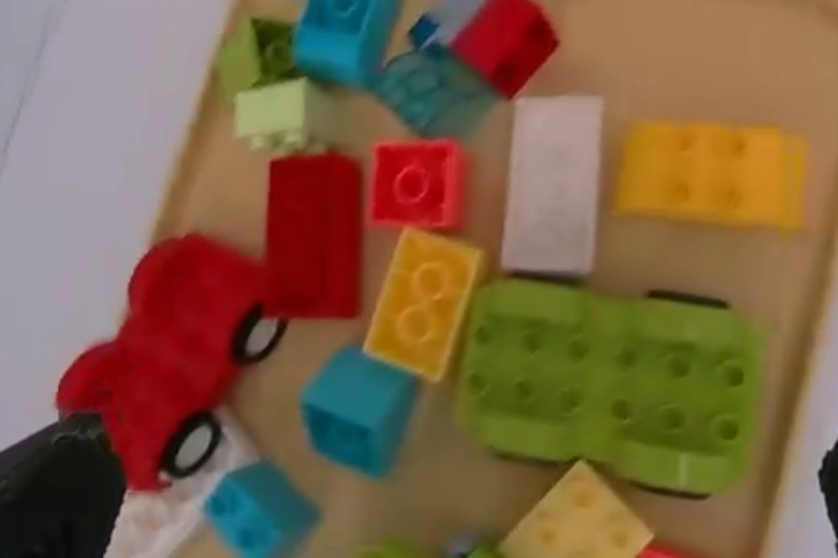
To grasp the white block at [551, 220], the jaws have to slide right.
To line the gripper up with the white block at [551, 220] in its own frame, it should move 30 millimeters right and 52 millimeters down.
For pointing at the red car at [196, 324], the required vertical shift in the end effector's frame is down.
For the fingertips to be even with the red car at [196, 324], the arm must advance 164 millimeters.
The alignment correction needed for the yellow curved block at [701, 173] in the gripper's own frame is 78 millimeters right and 29 millimeters down.
